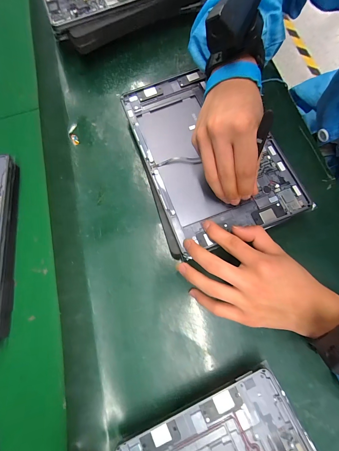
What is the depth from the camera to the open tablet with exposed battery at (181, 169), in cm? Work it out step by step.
Edges: (151, 84), (216, 248)
Real size across the view ~ 23.8 cm
Apparent size = sqrt((216 - 151)**2 + (248 - 84)**2) = 176 px
Focal length ~ 220 px
Depth = focal length * real size / apparent size = 220 * 23.8 / 176 = 29.8 cm
